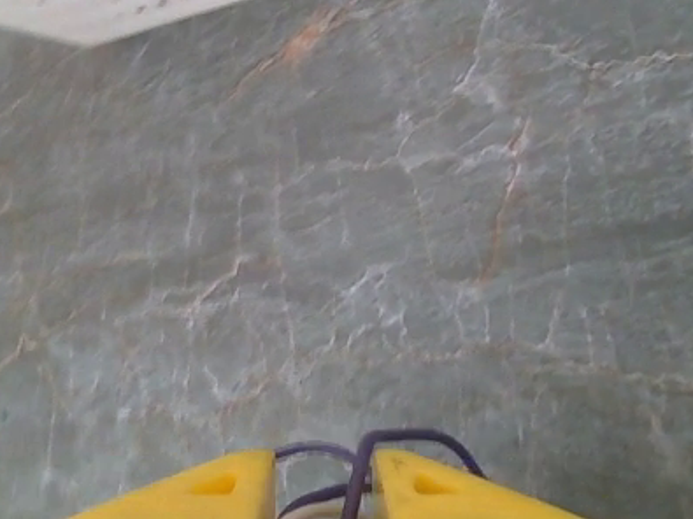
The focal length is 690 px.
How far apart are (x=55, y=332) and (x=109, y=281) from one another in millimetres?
31

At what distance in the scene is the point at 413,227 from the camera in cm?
17.5

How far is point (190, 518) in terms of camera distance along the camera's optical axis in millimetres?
73

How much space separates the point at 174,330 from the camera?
0.21 m

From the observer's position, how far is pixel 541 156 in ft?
0.53

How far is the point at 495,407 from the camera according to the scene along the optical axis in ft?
0.50

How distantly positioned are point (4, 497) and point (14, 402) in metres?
0.03

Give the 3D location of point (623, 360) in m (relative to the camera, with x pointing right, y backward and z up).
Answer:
(0.056, -0.140, -0.020)

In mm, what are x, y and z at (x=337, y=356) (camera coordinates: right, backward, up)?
(-2, -177, -25)

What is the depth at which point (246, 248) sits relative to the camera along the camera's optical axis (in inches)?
8.03

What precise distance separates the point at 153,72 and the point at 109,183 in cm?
4.5

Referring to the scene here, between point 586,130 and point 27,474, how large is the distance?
0.21m

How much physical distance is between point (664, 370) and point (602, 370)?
0.01 m

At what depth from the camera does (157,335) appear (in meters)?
0.21

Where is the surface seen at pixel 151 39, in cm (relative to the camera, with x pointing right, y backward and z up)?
(-7.6, -25.9, 8.5)

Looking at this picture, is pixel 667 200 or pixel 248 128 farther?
pixel 248 128

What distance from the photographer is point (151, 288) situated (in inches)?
8.75

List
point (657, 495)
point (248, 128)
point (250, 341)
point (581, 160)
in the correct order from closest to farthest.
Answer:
point (657, 495) → point (581, 160) → point (250, 341) → point (248, 128)

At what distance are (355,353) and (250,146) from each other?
0.258 feet

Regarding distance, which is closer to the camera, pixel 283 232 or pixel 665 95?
pixel 665 95

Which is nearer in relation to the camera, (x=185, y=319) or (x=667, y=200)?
(x=667, y=200)

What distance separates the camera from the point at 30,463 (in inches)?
9.14

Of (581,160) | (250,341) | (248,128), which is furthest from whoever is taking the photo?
(248,128)
